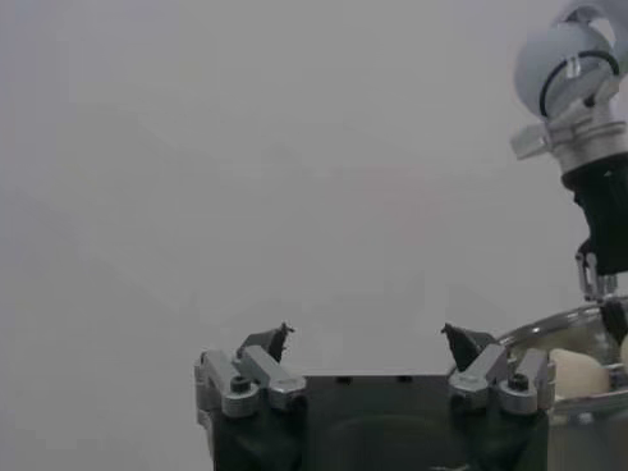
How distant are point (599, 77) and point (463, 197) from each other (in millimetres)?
327

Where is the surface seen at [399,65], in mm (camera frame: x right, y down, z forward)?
(144, -283, 693)

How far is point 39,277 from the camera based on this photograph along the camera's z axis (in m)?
0.653

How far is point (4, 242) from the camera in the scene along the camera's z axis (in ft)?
2.155

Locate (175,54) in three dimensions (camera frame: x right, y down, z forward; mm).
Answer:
(-219, -289, 687)

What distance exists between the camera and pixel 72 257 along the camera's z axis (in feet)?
2.153

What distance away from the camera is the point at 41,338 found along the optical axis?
2.121 feet

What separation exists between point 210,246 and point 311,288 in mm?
168

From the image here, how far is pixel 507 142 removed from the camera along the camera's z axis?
0.684m

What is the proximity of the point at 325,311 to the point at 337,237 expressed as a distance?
4.58 inches

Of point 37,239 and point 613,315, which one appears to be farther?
point 37,239

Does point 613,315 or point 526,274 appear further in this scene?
point 526,274

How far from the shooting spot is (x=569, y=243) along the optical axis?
0.667m

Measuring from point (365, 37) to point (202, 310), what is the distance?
51.2 cm

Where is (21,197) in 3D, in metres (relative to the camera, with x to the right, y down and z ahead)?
(-0.440, -0.057, 0.662)

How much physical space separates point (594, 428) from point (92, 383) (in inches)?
25.38

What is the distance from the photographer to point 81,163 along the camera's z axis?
668mm

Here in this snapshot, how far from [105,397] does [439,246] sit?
555mm

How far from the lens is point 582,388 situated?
0.394m

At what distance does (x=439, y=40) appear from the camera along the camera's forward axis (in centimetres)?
70.0
